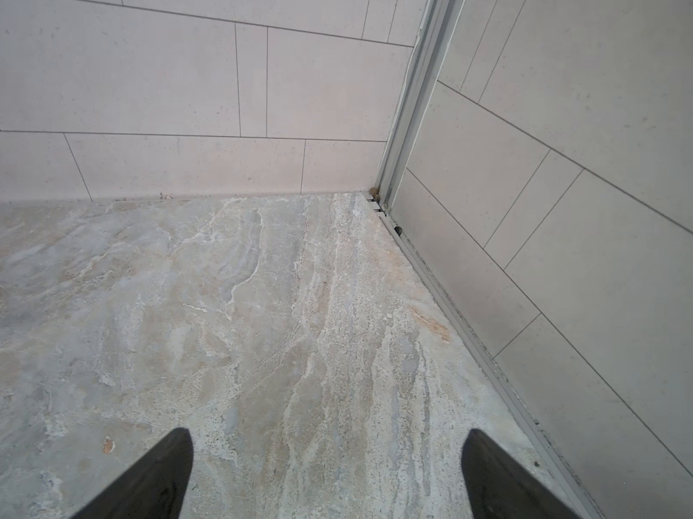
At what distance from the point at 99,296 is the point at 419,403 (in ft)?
1.104

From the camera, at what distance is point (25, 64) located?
30.1 cm

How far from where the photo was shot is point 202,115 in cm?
39.3

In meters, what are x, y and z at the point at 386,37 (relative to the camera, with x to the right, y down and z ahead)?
(0.051, -0.283, 0.425)

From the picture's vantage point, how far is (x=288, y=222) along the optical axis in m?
0.428

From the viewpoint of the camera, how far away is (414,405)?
0.897ft

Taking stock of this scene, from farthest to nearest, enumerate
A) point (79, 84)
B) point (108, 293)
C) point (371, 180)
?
point (371, 180) > point (79, 84) > point (108, 293)

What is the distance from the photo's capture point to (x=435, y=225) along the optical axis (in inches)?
18.68

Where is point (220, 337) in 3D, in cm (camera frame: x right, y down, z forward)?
(-12.6, 7.3, 27.6)

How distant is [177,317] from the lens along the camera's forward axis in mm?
281

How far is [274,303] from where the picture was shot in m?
0.320

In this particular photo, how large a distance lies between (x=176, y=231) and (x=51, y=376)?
0.198 metres

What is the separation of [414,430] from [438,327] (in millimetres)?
122

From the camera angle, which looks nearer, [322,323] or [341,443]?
[341,443]

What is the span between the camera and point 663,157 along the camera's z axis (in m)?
0.247

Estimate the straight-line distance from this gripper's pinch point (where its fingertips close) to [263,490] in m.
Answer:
0.158

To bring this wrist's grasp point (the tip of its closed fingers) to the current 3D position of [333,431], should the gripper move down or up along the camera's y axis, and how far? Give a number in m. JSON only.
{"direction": "down", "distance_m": 0.081}

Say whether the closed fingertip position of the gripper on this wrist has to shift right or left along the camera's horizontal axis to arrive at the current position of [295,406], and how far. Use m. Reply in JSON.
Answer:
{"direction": "left", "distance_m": 0.036}

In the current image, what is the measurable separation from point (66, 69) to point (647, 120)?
0.559 m

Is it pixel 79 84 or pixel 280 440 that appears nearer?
pixel 280 440

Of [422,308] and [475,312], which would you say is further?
[475,312]

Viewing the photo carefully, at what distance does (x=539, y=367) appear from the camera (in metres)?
0.336

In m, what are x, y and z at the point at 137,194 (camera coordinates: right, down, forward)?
(-0.317, -0.091, 0.421)

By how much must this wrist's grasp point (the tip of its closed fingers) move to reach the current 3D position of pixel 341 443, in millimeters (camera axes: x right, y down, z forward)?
(5, 87, 144)

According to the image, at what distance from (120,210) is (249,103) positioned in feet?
0.728

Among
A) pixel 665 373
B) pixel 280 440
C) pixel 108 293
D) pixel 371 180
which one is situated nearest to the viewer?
pixel 280 440

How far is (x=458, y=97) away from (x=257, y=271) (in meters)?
0.345
